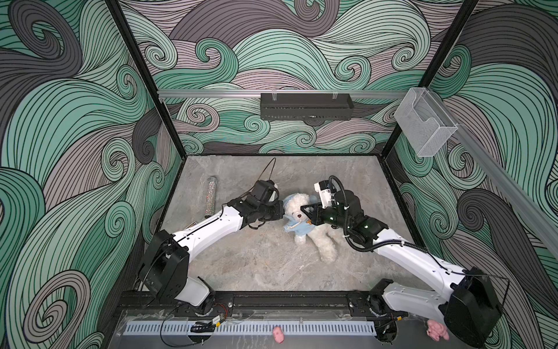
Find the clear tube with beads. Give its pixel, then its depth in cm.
(211, 181), 105.5 cm
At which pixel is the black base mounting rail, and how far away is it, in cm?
(261, 303), 76.1 cm
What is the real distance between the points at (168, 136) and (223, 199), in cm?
45.4
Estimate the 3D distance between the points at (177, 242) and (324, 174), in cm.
84.4
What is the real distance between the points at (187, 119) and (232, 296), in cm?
85.1
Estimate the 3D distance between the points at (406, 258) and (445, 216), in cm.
51.9
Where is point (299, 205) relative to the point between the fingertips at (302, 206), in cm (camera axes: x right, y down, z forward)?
-1.3, -0.7, -1.3
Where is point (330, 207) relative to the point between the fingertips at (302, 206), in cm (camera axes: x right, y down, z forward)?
8.1, -1.3, -9.1
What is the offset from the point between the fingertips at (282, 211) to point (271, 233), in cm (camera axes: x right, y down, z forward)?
-4.6, 11.3, 8.6
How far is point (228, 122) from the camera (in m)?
1.126
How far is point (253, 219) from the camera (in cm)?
62.8
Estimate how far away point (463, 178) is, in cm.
76.0
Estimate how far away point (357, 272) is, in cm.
82.3
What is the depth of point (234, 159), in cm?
121.3
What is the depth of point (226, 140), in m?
1.248
